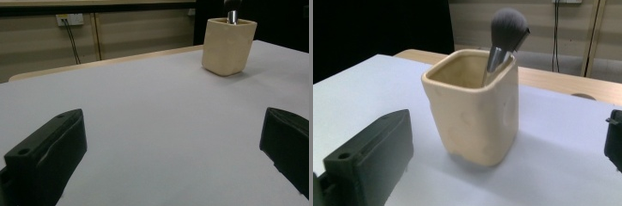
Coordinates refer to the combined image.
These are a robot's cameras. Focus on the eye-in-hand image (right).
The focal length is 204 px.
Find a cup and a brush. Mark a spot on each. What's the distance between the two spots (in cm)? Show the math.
Cup: pixel (473, 107), depth ≈ 18.0 cm
Brush: pixel (504, 37), depth ≈ 19.3 cm
Difference across the image ≈ 7.3 cm
Depth difference = 19.3 - 18.0 = 1.3 cm
Total distance = sqrt(difference across the image^2 + depth difference^2) = sqrt(7.3^2 + 1.3^2) = 7.4 cm
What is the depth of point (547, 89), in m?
0.391
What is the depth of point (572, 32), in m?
1.276
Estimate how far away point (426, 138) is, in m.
0.284
